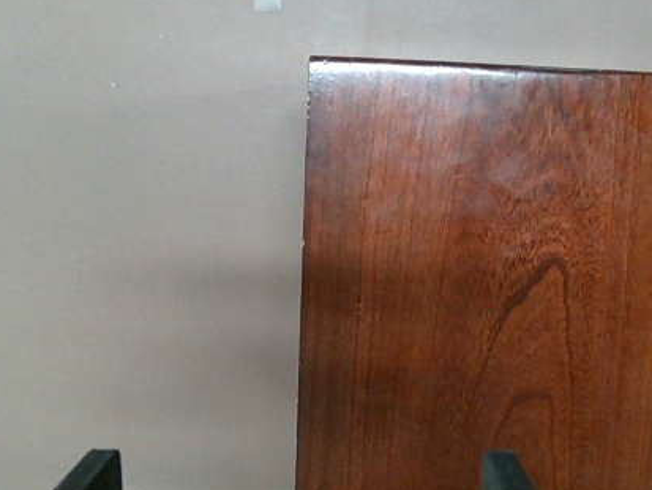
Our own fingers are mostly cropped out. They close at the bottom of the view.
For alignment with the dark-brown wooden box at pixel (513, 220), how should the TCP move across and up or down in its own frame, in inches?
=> right by 4.6 inches, up by 2.2 inches
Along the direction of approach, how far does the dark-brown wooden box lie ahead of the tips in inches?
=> 8.5 inches
